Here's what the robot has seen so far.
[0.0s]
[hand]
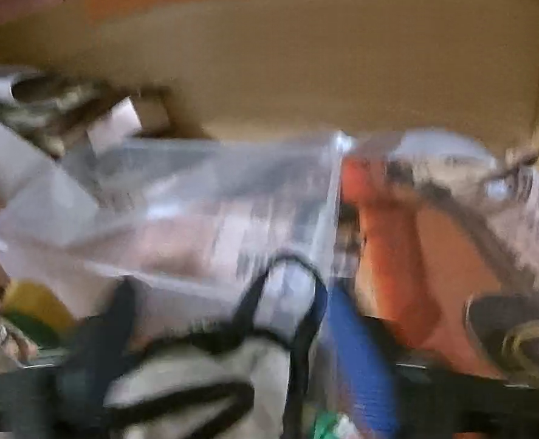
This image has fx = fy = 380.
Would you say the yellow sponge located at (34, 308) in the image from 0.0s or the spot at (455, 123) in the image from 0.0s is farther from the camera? the spot at (455, 123) in the image from 0.0s
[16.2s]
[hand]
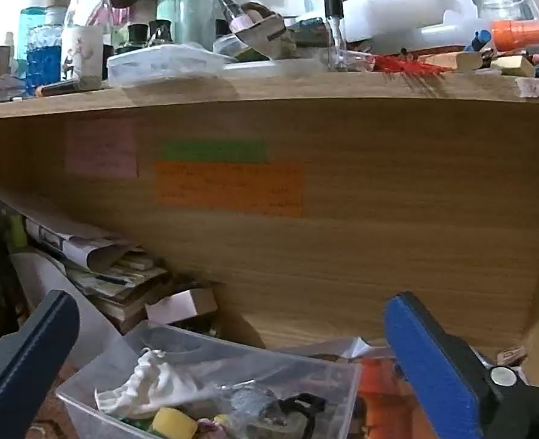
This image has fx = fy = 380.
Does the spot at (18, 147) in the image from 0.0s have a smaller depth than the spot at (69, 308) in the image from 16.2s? no
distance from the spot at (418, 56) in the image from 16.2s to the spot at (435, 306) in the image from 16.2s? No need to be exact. 13 inches
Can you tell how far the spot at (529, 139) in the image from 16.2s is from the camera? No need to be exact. 14 inches
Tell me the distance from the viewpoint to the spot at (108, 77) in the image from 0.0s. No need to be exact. 17 inches
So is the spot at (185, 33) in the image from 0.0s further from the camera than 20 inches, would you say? no
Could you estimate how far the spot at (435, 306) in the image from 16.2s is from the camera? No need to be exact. 17 inches
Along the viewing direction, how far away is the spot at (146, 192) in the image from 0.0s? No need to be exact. 15 inches
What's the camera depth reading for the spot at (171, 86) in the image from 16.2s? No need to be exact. 9 inches
